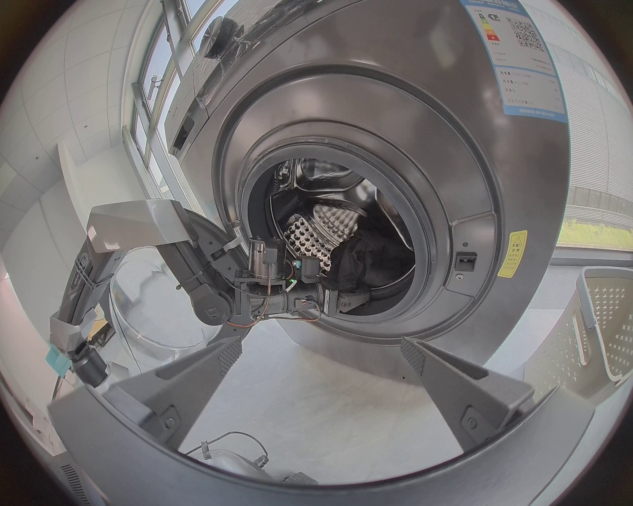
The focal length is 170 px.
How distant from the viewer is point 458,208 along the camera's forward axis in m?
0.12

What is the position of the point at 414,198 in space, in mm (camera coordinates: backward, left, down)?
(-137, -87, -49)

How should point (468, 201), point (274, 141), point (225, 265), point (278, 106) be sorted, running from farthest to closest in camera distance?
point (225, 265), point (274, 141), point (278, 106), point (468, 201)

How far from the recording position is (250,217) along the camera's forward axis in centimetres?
28.8

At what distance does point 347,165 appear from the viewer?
149 mm

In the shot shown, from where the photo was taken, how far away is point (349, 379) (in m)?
0.46

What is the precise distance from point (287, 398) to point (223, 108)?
734 mm

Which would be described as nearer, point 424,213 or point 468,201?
point 468,201

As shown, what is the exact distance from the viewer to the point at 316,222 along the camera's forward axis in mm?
604

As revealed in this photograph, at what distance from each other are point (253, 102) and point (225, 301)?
0.25 metres

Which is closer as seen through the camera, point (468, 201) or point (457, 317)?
point (468, 201)

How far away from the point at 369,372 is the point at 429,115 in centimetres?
59.8

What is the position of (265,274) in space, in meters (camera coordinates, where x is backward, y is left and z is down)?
(-0.228, 0.070, 0.030)

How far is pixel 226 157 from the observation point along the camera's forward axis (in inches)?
8.56

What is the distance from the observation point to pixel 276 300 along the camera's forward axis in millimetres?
240

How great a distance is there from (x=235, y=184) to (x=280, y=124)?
0.448 ft

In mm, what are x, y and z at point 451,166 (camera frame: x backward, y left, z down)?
(-103, -105, -68)

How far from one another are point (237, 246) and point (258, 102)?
27.1 centimetres

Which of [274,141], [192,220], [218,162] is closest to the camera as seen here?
[274,141]

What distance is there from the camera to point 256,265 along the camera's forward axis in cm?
22.6

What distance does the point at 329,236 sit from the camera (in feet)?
1.95

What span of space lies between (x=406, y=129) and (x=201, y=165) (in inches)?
12.64

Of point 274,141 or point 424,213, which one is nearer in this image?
point 424,213
